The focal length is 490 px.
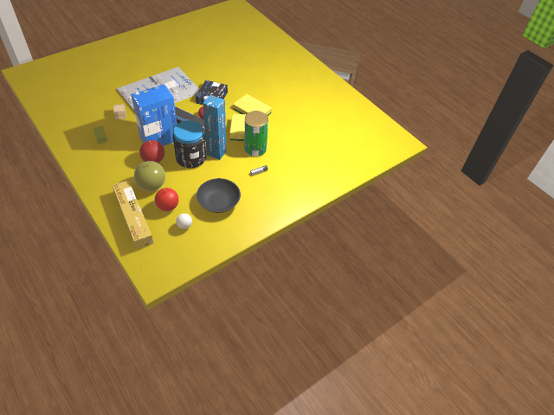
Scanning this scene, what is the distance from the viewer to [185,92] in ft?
5.18

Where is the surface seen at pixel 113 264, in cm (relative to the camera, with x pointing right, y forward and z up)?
(-70.2, 212.0, -24.8)

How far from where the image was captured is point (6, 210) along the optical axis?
2.27 metres

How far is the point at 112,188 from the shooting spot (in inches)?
52.18

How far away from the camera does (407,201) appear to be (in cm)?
244.4

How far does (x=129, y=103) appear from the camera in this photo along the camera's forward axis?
5.025 feet

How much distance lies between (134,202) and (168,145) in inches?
9.96

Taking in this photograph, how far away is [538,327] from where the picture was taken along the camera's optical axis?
205.2cm

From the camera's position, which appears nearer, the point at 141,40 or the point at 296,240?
the point at 141,40

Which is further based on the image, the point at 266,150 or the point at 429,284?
the point at 429,284

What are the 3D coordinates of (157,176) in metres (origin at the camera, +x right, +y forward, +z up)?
(-0.312, 1.282, 0.080)

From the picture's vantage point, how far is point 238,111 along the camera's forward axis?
5.062 feet

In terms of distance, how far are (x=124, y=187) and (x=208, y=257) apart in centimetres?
29.9

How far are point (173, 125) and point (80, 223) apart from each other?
108.1cm

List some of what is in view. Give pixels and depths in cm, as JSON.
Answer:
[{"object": "ball", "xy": [183, 220], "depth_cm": 122.8}, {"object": "sponge", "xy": [250, 105], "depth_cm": 153.6}, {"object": "can", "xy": [255, 133], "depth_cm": 135.7}, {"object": "box", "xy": [211, 90], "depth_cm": 156.2}]

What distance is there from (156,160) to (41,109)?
44.6cm

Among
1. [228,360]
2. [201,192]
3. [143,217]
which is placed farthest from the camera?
[228,360]

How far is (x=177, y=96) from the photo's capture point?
156.5cm
